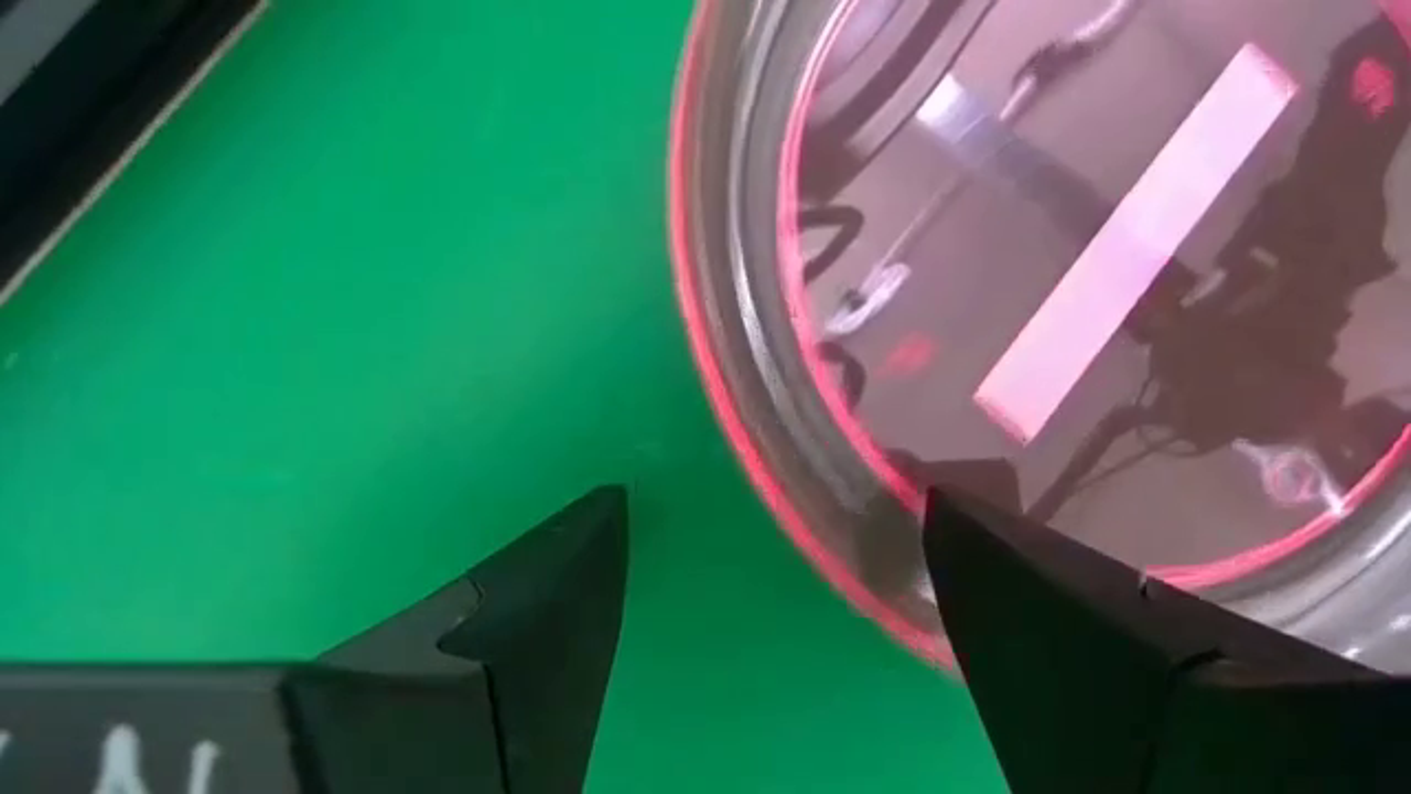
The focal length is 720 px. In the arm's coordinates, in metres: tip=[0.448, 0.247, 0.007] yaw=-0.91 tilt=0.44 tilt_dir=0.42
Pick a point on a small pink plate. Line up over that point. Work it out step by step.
Small pink plate: pixel (1059, 287)
Where the gripper would land: (775, 528)
Error right in the image: about 0.046 m
Error up in the image: about 0.039 m
Image right, in the arm's axes = (cos(yaw), sin(yaw)) = (cos(-0.91), sin(-0.91)) = (0.614, -0.790)
Image up, in the arm's axes = (-sin(yaw), cos(yaw)) = (0.790, 0.614)
Move = error right * image right + error up * image up = 0.046 * (0.614, -0.790) + 0.039 * (0.790, 0.614) = (0.059, -0.012) m
Target = tip + move = (0.448, 0.247) + (0.059, -0.012) = (0.507, 0.235) m
Length of the move = sqrt(0.059^2 + (-0.012)^2) = 0.060 m
Lined up before moving (within 0.02 m)? 0.060 >= 0.02, so no
